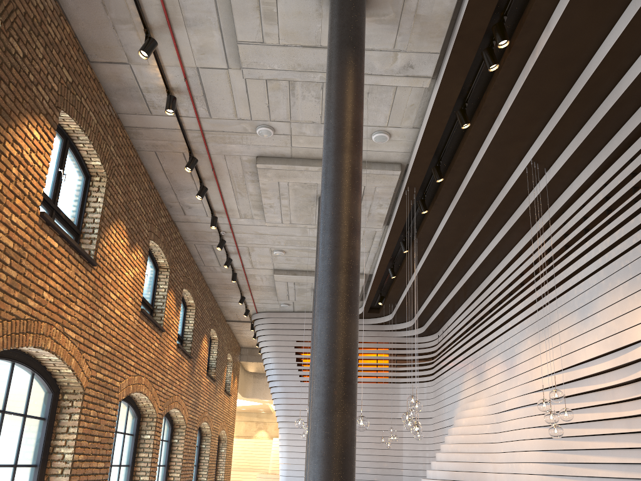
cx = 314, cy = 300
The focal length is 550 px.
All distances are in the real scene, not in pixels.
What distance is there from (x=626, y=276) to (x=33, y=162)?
664 centimetres

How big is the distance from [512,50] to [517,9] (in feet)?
1.52

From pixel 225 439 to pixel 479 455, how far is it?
41.0ft

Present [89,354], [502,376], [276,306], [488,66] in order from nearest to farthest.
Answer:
[488,66], [89,354], [502,376], [276,306]

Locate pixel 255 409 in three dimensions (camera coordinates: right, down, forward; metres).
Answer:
(-3.77, 6.95, 35.22)

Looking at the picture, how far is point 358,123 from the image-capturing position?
5.12 m

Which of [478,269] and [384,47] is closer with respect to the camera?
[384,47]

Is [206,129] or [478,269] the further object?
[478,269]

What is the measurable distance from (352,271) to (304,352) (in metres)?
13.1

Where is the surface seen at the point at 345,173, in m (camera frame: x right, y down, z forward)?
(0.28, -1.12, 4.91)

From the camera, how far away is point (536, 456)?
8727 mm

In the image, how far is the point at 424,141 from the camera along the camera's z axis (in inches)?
313

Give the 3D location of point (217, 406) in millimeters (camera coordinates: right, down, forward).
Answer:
(-3196, 3504, 18269)

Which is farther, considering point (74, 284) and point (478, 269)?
point (478, 269)

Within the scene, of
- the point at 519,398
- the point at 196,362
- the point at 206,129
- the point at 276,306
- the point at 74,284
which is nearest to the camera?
the point at 74,284

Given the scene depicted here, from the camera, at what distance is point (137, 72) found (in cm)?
710

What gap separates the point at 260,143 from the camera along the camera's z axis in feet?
28.0

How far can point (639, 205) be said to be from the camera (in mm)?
6151

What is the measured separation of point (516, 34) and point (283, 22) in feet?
8.31

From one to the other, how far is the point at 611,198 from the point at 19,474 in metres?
7.88

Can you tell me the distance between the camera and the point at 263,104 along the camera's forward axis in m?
7.62

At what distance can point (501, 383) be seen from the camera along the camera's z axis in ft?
33.7

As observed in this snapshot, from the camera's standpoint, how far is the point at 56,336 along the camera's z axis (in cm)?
641
